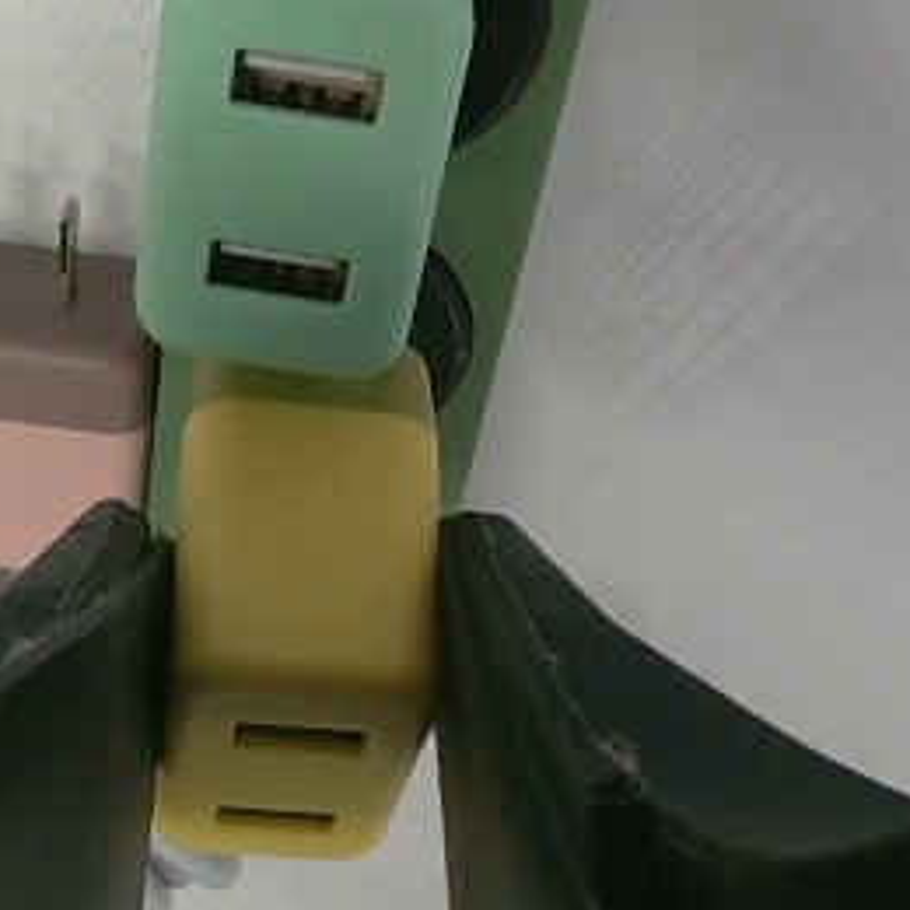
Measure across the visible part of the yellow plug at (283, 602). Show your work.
Actual size ≈ 2.4 cm
Edges: (178, 596), (433, 611)
Size in the image = √((433 - 178)² + (611 - 596)²) = 255 px
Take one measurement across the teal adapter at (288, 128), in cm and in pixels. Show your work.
Actual size ≈ 2.5 cm
Edges: (156, 109), (447, 151)
Size in the image = √((447 - 156)² + (151 - 109)²) = 294 px
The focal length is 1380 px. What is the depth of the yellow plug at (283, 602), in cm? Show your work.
Distance = focal length × actual size / size in the image = 1380 × 2.4 / 255 = 13.0 cm
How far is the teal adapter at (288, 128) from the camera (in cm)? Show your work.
Distance = focal length × actual size / size in the image = 1380 × 2.5 / 294 = 11.7 cm
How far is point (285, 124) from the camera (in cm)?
11.7
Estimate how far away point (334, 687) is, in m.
0.125
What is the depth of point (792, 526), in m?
0.233
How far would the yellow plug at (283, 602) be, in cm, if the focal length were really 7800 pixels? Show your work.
Distance = focal length × actual size / size in the image = 7800 × 2.4 / 255 = 73.4 cm
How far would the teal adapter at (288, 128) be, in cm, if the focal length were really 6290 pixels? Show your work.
Distance = focal length × actual size / size in the image = 6290 × 2.5 / 294 = 53.5 cm
